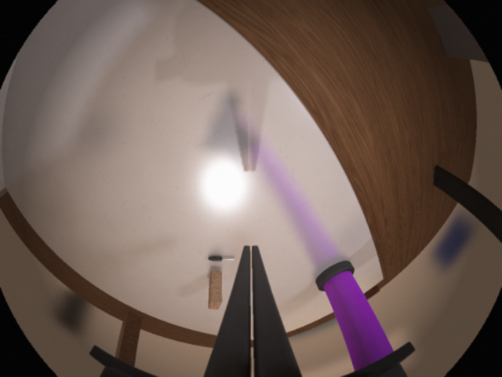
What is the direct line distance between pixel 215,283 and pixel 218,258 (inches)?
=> 1.8
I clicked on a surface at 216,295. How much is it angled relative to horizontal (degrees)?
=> 90
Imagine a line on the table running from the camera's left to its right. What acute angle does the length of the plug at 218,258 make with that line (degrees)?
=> 6
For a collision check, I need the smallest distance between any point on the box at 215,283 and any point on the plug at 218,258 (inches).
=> 1.3
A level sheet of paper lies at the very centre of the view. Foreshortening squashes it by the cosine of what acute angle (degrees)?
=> 29
